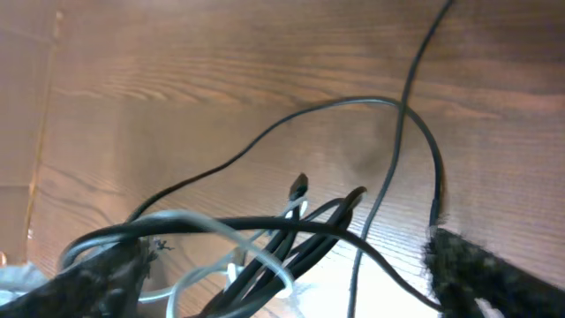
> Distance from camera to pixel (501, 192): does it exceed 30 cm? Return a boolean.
false
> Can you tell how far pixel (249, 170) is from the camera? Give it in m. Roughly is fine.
0.37 m
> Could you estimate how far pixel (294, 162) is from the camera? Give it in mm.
339 mm
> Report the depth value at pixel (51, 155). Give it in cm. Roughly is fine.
73 cm
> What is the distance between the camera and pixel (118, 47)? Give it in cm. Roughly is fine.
58 cm
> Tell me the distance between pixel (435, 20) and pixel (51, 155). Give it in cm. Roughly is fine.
87 cm
